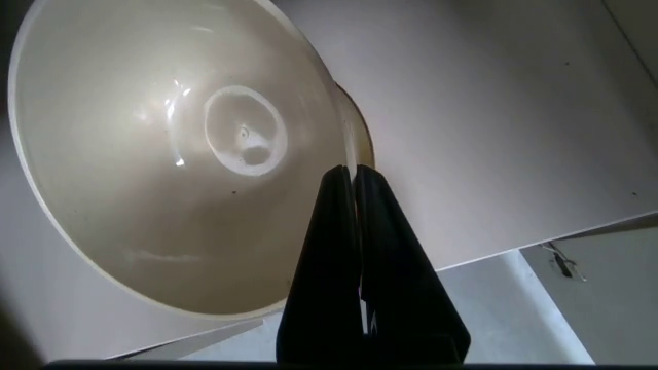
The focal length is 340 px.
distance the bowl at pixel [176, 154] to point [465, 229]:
16.9 cm
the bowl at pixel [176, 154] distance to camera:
19.4 cm
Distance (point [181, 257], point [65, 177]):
6.6 cm
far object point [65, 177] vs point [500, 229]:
point [500, 229]
